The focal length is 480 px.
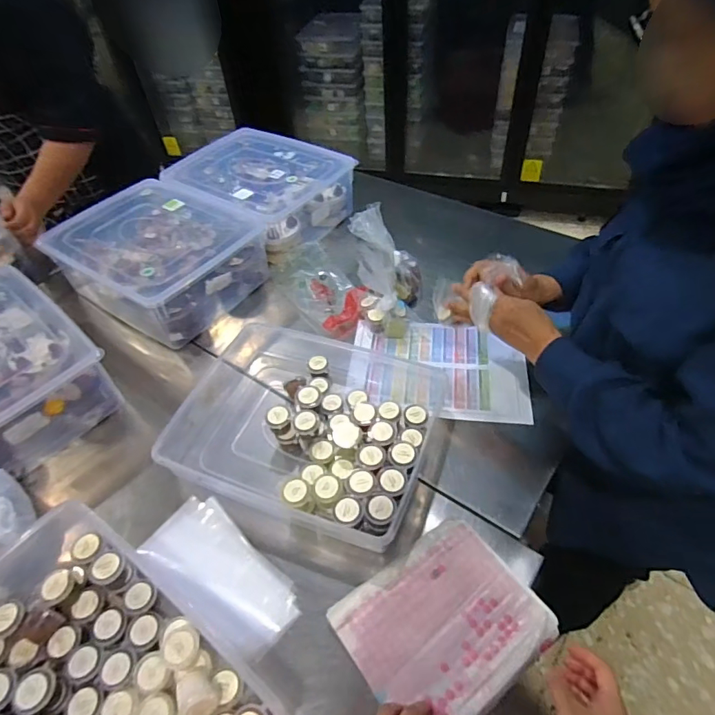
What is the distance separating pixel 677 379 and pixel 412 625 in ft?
1.276

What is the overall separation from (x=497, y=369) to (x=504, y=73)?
159.2 centimetres

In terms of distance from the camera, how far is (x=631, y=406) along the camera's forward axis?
1.706 feet

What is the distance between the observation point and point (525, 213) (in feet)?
6.734

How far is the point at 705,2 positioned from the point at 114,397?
33.36 inches

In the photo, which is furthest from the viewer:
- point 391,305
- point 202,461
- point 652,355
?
point 391,305

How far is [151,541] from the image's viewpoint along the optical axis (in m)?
0.631

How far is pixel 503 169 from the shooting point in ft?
6.712

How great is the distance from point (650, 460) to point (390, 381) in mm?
388

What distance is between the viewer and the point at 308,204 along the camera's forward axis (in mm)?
1036

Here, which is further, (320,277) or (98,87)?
(98,87)

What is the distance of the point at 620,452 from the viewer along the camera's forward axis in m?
0.531

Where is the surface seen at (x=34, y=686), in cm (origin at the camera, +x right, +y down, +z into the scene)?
(-32.3, 32.9, 47.8)

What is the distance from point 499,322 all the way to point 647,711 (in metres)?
1.002

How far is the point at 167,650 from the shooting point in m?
0.492

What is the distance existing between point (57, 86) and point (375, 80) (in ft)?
4.295

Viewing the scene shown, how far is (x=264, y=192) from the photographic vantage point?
1.031m

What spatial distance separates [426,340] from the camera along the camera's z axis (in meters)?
0.845

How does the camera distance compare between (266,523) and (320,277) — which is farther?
(320,277)

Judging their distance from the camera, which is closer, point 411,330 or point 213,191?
point 411,330

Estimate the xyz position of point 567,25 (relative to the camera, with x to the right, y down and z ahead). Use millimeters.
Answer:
(707, -1114, 1608)

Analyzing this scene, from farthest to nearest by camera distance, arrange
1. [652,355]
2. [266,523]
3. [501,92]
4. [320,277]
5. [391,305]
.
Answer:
[501,92] → [320,277] → [391,305] → [266,523] → [652,355]

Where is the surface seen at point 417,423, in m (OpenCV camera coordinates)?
(0.089, 0.098, 0.705)
